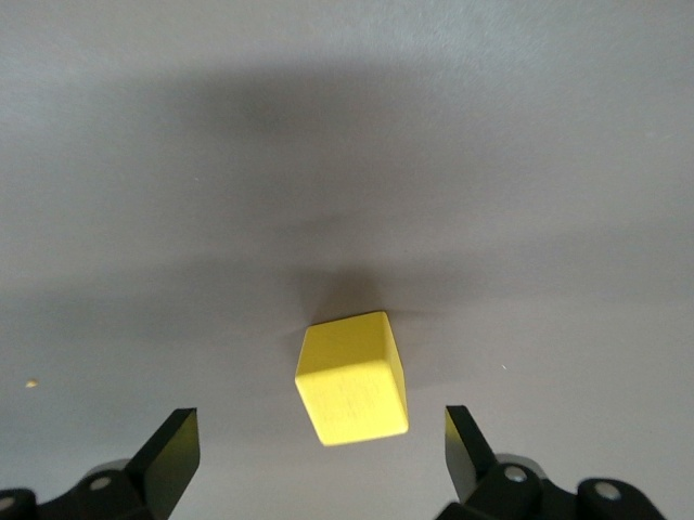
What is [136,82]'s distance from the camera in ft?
0.67

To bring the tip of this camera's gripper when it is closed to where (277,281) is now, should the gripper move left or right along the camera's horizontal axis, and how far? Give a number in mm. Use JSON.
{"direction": "left", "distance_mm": 32}

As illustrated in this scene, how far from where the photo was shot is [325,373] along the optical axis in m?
0.21

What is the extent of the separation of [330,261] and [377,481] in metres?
0.18

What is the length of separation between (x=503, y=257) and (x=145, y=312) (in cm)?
21.8

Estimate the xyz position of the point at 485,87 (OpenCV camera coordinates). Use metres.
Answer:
(0.065, -0.083, 0.199)

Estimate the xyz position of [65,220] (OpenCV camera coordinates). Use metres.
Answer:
(-0.162, -0.024, 0.237)

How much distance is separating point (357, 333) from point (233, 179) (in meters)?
0.11

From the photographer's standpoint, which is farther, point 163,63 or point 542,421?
point 542,421

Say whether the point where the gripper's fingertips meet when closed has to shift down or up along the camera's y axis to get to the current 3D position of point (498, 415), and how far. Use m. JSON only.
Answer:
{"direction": "down", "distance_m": 0.044}

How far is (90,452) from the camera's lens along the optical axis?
317 mm

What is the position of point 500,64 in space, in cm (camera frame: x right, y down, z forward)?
(7.0, -9.2, 19.5)

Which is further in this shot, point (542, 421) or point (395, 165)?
point (542, 421)

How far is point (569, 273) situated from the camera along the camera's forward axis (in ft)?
0.78

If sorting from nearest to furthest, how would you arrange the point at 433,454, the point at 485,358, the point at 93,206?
the point at 93,206
the point at 485,358
the point at 433,454

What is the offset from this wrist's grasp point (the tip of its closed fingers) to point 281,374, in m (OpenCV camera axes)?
(-0.034, 0.015, 0.113)

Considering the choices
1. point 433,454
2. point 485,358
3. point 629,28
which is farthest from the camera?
point 433,454

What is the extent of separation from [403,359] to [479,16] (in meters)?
0.19

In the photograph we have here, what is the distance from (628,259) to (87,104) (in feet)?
0.98

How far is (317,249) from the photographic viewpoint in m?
0.24

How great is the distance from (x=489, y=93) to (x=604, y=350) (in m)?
0.17

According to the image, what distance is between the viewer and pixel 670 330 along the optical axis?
0.25 m

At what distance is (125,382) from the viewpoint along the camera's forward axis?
28.6 centimetres

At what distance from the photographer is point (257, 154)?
0.714 feet

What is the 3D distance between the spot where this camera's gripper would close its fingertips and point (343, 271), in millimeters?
97

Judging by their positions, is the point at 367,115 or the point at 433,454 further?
the point at 433,454

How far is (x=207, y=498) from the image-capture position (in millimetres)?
333
